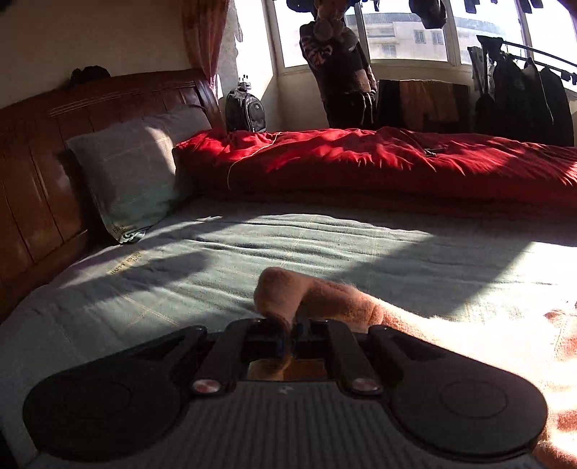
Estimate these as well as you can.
Depth-wise, the spot at pixel [474, 92] or the spot at pixel [183, 340]: which comes first?
=> The spot at pixel [183, 340]
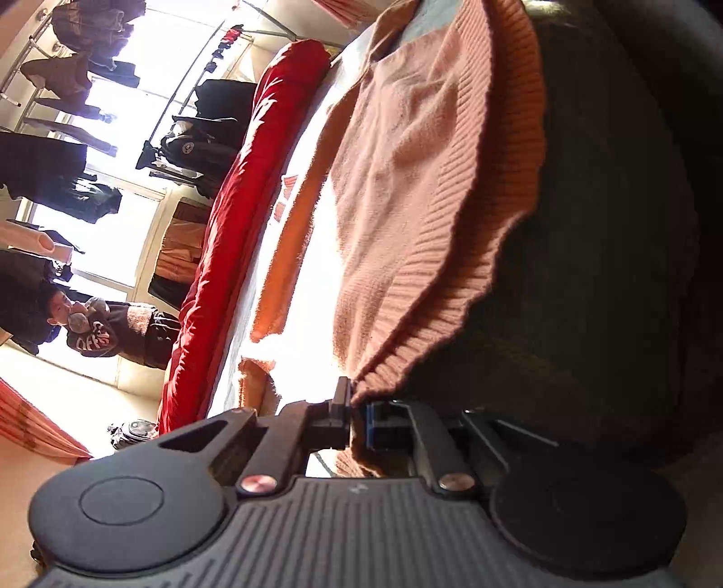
Depth-wise, the spot at pixel [205, 223] or the spot at pixel [273, 43]: which comes first?
=> The spot at pixel [205, 223]
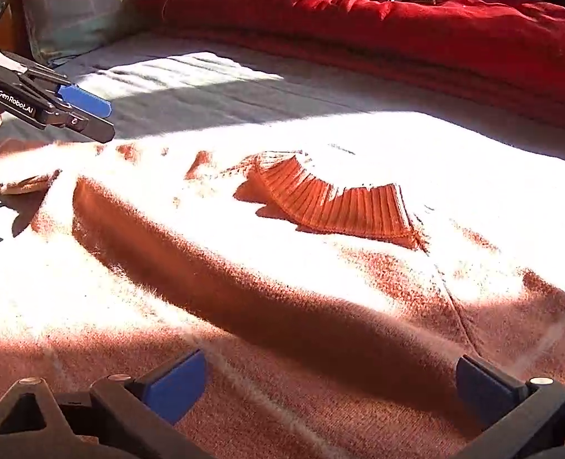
Depth-wise, the spot at pixel [54, 28] or the spot at pixel [485, 391]: which comes first?
=> The spot at pixel [485, 391]
